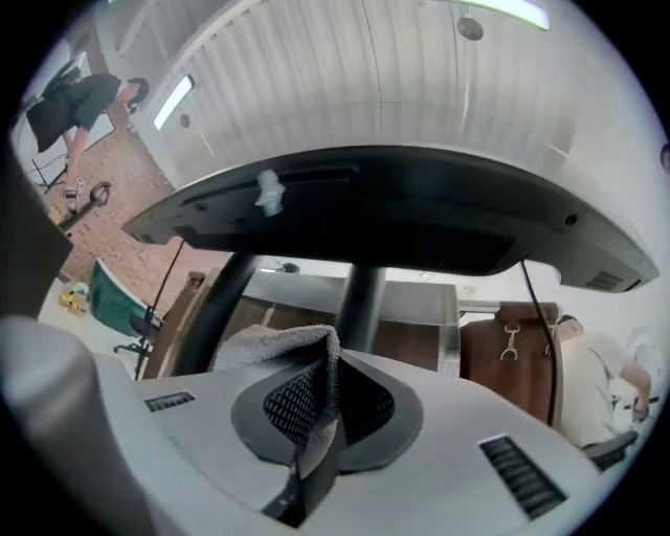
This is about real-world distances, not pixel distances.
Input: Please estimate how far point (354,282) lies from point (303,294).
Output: 20.1cm
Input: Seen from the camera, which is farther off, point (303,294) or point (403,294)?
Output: point (303,294)
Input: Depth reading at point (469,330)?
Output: 23.1cm
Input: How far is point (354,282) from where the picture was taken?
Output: 20.4cm
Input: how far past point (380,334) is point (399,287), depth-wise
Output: 3.9cm
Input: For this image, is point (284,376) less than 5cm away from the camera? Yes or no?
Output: no
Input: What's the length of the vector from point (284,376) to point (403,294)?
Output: 26.4cm
